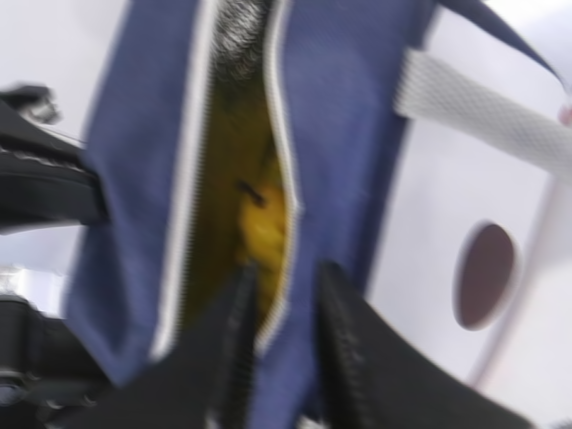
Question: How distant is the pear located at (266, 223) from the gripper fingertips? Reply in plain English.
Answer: It's 86 mm.

